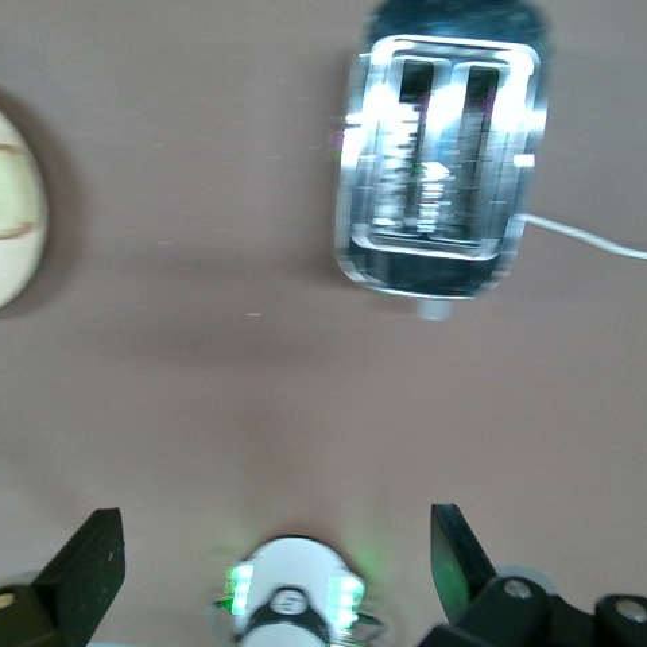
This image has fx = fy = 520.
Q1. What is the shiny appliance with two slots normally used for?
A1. Toasting bread

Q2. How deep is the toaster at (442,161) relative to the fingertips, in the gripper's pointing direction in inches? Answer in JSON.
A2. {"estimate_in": 12.1}

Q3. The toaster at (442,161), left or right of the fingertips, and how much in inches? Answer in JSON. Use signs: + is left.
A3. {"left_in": -5.0}

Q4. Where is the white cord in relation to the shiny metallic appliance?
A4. The white cord is to the right of the shiny metallic appliance.

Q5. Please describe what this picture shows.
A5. A shiny two-slot toaster with a white cord sits on a plain, light surface, with part of a round pale object at the left edge and a white device with green lights between black gripper fingers at the bottom.

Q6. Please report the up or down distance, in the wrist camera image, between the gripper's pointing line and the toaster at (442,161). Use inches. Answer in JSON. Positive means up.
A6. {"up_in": 6.6}

